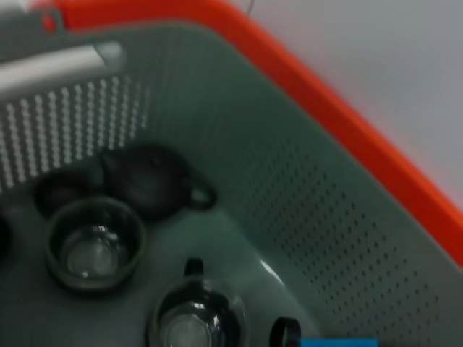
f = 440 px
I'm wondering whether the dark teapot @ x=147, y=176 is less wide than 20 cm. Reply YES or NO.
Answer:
YES.
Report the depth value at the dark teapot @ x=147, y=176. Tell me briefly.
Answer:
Roughly 40 cm from the viewpoint.
